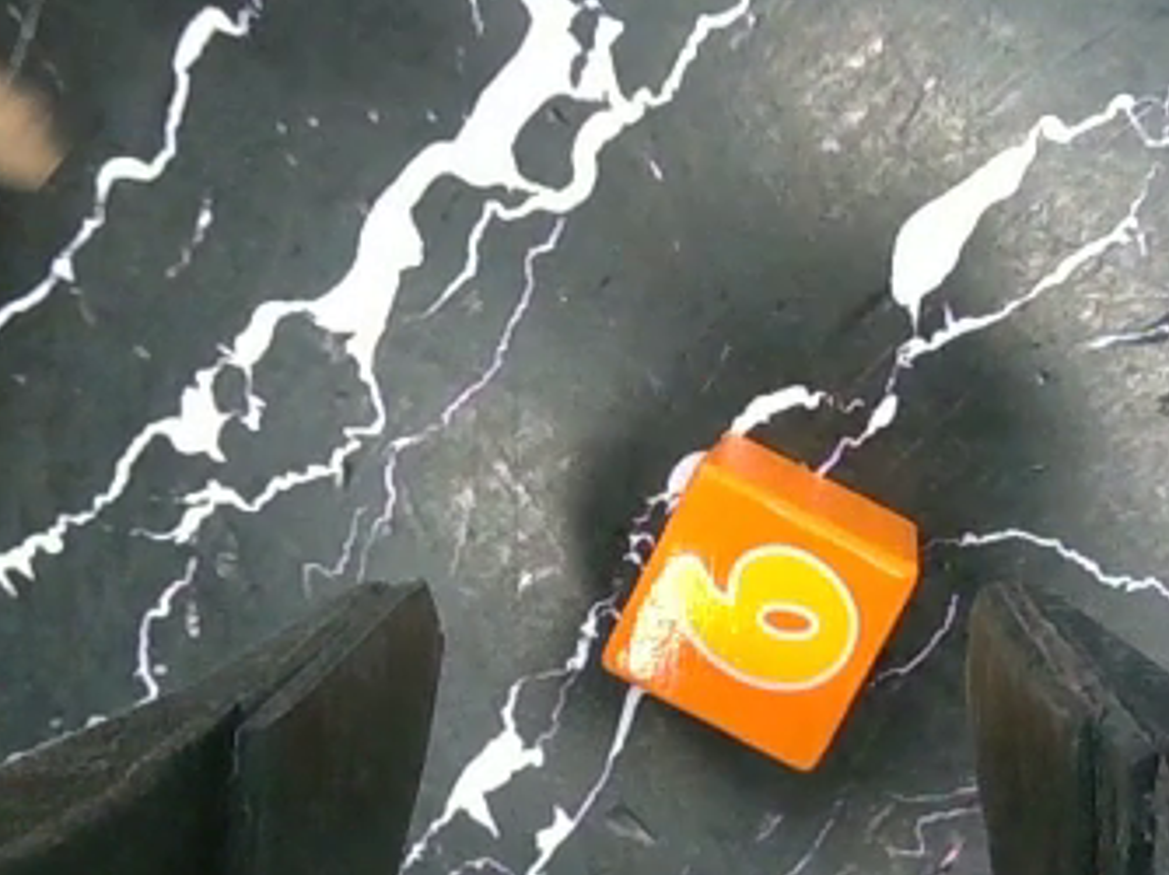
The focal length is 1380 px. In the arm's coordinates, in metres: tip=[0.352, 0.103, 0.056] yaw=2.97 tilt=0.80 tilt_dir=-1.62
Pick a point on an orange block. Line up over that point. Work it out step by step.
Orange block: pixel (775, 586)
Spot straight below the gripper: (705, 585)
Gap right in the picture ≈ 0.008 m
Gap up in the picture ≈ 0.000 m
Picture right, in the arm's axes = (cos(yaw), sin(yaw)) = (cos(2.97), sin(2.97)) = (-0.985, 0.171)
Picture up, in the arm's axes = (-sin(yaw), cos(yaw)) = (-0.171, -0.985)
Move = gap right × picture right + gap up × picture up = 0.008 × (-0.985, 0.171) + 0.000 × (-0.171, -0.985) = (-0.008, 0.001) m
Goal = tip + move = (0.352, 0.103) + (-0.008, 0.001) = (0.344, 0.104) m
Length of the move = √((-0.008)² + 0.001²) = 0.008 m
Lined up already (within 0.02 m)? 0.008 < 0.02, so yes
